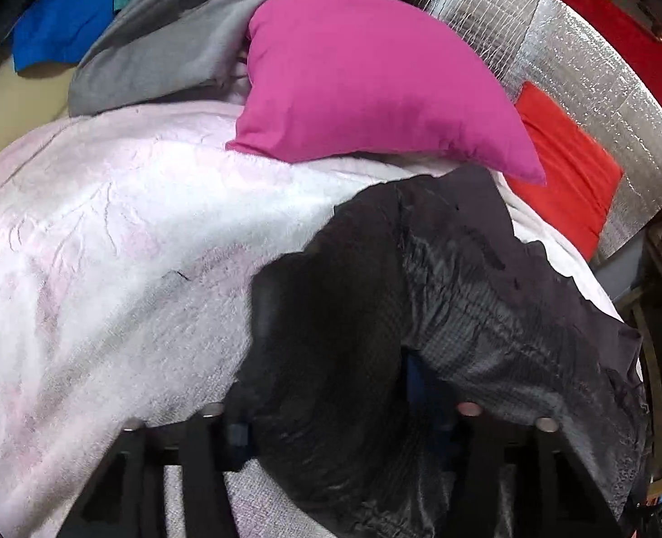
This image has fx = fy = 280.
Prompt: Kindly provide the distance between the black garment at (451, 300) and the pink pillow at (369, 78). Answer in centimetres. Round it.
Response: Somewhere around 21 cm.

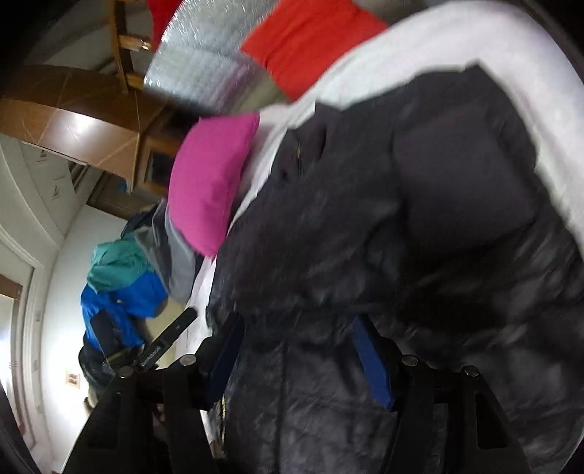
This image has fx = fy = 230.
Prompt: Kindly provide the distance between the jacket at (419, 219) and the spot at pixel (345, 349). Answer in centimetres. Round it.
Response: Somewhere around 11 cm.

